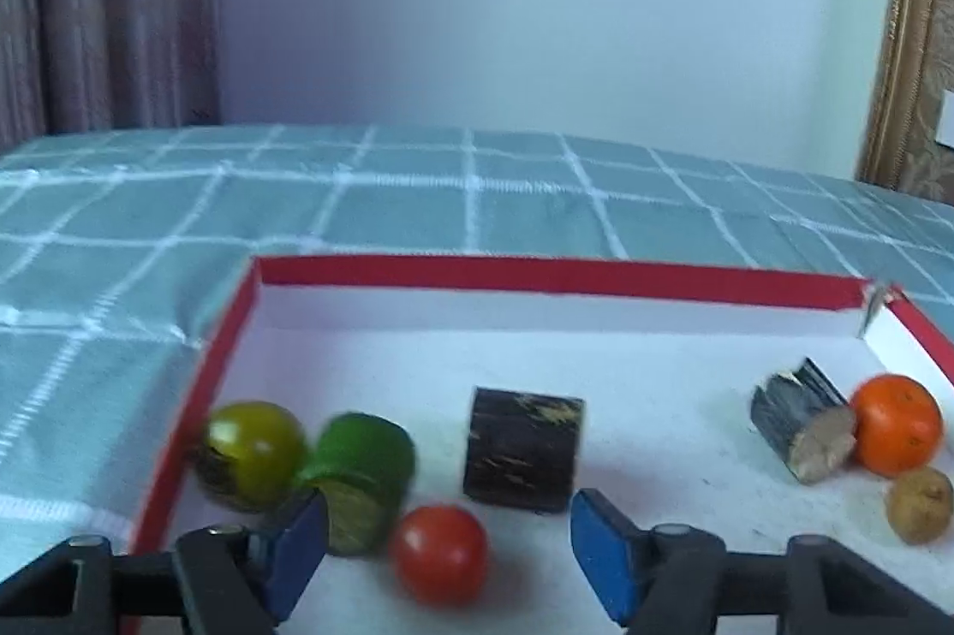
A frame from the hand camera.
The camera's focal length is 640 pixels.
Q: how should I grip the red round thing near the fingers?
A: Close slowly around its sides with light force, since it looks soft and could squash or roll.
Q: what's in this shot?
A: A gripper with blue pads is over a white tray with a red rim, which holds small round fruit-like items and cut chunks, on a green checked cloth.
Q: Would a 50 mm slot accommodate the dark block at (524, 450) widthwise?
A: yes
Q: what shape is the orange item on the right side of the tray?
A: It's round, roughly a ball.
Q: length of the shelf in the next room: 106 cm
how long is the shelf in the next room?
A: 106 cm
